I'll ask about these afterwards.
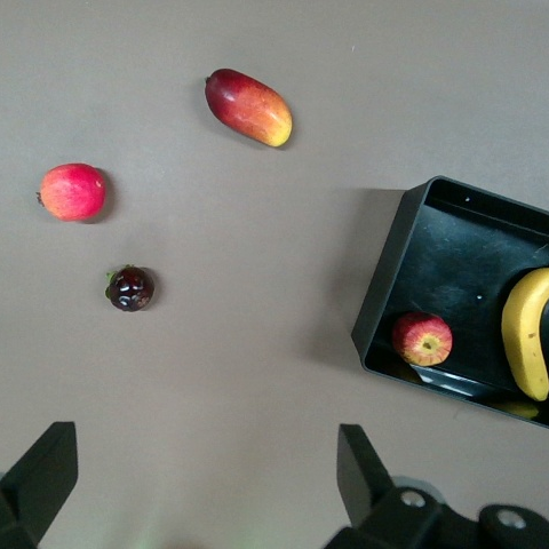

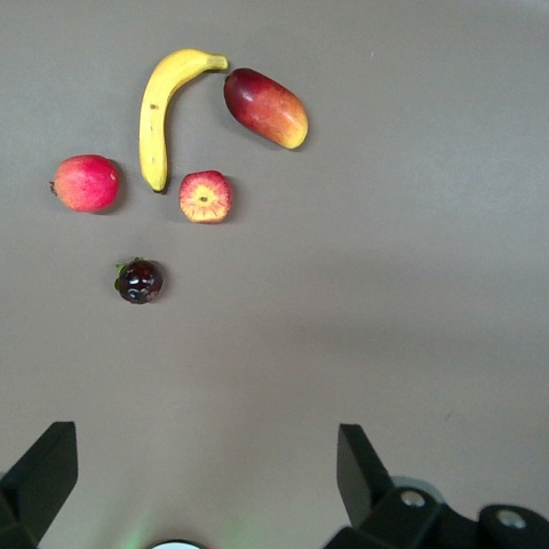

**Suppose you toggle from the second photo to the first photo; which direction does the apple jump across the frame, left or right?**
Right

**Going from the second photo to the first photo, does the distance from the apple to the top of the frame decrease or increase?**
Increase

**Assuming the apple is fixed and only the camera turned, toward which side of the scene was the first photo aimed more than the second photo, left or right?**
Left

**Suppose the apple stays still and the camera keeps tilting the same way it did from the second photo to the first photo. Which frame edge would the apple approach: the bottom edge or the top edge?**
The bottom edge

